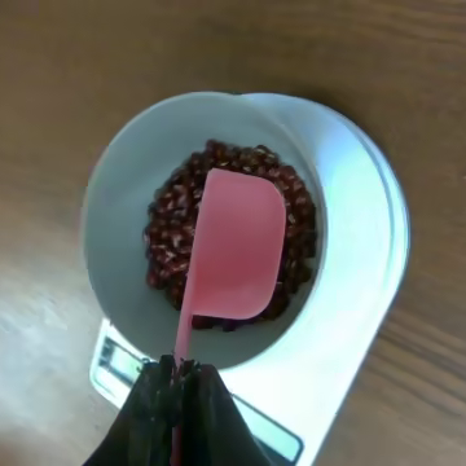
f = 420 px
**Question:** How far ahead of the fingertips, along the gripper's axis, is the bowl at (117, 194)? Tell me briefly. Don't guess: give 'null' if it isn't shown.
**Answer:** Around 13.5 centimetres to go.

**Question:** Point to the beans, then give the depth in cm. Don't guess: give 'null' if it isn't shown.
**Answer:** (168, 233), 22.3 centimetres

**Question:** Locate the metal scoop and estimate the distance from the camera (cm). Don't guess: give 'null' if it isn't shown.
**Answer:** null

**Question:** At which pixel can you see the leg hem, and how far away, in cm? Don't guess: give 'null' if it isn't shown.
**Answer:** null

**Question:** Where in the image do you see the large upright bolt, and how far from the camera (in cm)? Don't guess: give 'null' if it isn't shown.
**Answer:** null

